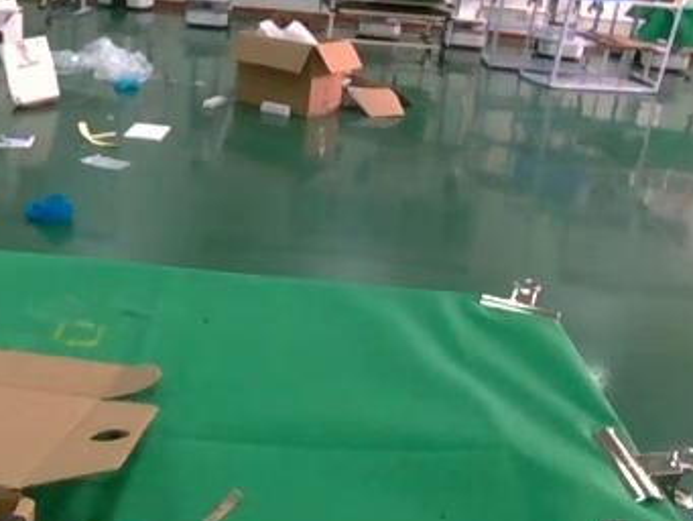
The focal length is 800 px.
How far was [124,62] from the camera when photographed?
4.675 metres

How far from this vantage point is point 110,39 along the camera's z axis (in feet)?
17.924

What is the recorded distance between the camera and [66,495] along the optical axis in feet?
1.568

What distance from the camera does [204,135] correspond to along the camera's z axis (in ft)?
12.560

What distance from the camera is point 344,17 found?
6257 mm

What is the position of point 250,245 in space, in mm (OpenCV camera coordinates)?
(-335, -55, 2752)

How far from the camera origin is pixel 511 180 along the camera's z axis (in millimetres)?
3773

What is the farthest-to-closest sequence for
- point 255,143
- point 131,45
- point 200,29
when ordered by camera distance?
1. point 200,29
2. point 131,45
3. point 255,143

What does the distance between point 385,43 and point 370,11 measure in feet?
1.172

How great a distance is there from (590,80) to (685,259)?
3057mm

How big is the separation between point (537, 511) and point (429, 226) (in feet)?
8.659

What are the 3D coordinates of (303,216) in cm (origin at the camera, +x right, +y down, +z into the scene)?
(-16.9, -17.1, 306.5)

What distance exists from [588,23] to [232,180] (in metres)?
4.123

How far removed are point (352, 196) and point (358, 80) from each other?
1.880 meters

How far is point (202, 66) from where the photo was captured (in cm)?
514.6

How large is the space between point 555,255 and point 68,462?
2.767 metres

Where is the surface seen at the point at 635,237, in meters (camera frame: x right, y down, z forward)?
(1.134, -0.099, 3.281)

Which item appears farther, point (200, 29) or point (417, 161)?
point (200, 29)

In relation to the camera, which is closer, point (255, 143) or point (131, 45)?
point (255, 143)

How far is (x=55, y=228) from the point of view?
264.0 centimetres

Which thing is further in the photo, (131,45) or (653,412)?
(131,45)

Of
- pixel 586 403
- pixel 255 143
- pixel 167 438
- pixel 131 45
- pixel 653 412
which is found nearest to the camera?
pixel 167 438

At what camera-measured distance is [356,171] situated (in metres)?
3.635
